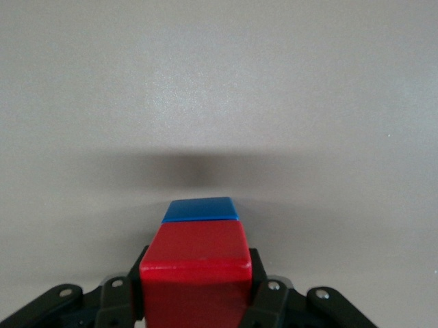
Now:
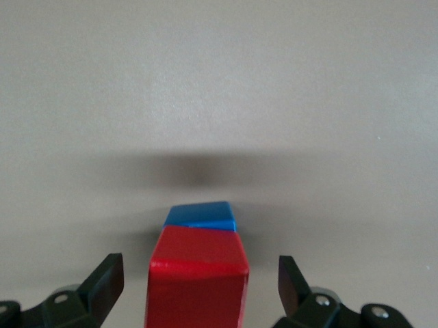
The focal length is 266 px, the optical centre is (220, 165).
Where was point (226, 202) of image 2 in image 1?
[228, 198]
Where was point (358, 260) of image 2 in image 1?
[364, 262]
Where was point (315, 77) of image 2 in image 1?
[324, 71]
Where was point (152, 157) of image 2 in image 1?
[153, 153]
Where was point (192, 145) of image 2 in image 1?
[194, 141]
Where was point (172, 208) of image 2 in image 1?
[171, 203]
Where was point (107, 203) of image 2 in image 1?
[106, 200]
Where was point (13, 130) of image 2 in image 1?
[9, 123]
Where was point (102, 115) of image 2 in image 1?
[101, 109]
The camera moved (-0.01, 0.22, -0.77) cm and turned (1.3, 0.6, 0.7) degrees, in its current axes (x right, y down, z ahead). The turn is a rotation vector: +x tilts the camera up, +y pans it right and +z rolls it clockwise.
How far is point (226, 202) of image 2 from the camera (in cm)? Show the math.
Match in image 1: (228, 198)
Lens distortion: small
With the camera's turn undone = (228, 198) rotated by (-1.3, -0.6, -0.7) degrees = (226, 204)
Shift in y = 204 - 202 = 2 px, too small to triangulate
Depth ≈ 22.0 cm
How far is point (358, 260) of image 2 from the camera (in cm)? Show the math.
Match in image 1: (364, 262)
Lens distortion: small
With the camera's turn undone = (364, 262) rotated by (-1.3, -0.6, -0.7) degrees = (363, 267)
Shift in y = 267 - 260 = 7 px, too small to triangulate
Depth ≈ 23.9 cm
